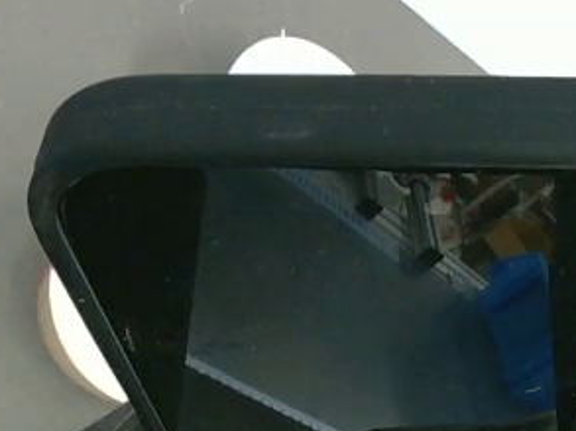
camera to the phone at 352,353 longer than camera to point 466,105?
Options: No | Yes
Yes

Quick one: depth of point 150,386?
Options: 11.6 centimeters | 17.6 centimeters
11.6 centimeters

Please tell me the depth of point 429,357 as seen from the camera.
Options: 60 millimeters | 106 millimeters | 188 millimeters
106 millimeters

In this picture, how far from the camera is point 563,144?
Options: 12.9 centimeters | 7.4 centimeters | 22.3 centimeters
7.4 centimeters

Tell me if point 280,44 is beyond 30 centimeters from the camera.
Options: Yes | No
Yes

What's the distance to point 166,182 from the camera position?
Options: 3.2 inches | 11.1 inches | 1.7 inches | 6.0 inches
3.2 inches

